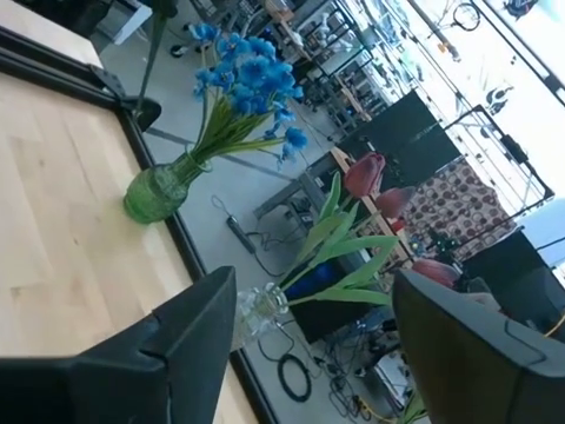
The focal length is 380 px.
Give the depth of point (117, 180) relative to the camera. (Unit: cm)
Roughly 56.3cm
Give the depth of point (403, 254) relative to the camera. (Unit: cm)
Roughly 257.2cm
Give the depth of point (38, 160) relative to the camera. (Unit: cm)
Roughly 46.1cm
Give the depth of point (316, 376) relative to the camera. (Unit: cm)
Roughly 235.7cm
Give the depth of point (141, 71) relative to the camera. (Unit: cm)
Roughly 285.6cm
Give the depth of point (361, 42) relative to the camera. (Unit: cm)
Roughly 402.5cm
